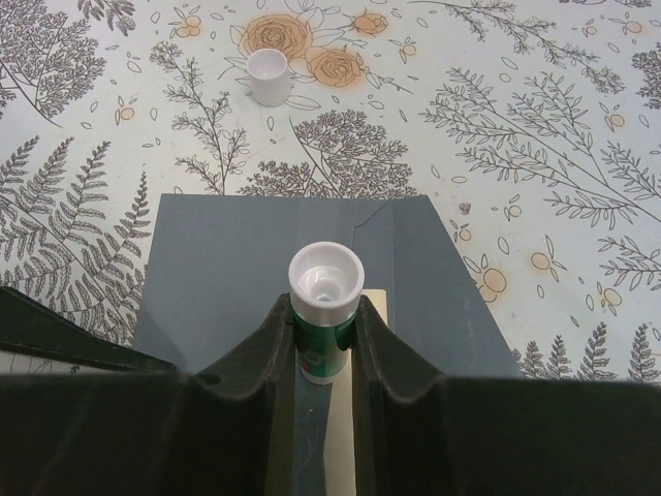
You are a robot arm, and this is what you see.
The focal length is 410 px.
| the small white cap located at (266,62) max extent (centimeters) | 2.7 |
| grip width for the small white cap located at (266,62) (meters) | 0.019 |
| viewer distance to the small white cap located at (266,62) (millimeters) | 205 |
